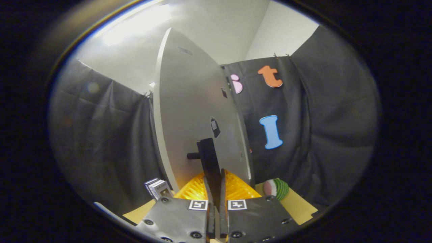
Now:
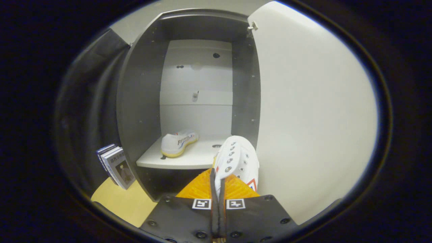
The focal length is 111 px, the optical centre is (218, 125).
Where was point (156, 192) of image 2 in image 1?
hidden
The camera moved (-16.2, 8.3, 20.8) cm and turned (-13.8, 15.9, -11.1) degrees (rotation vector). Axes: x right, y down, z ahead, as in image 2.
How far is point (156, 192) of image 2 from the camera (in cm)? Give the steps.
Same point in image 1: hidden, so can't triangulate
Depth ≈ 27.3 cm
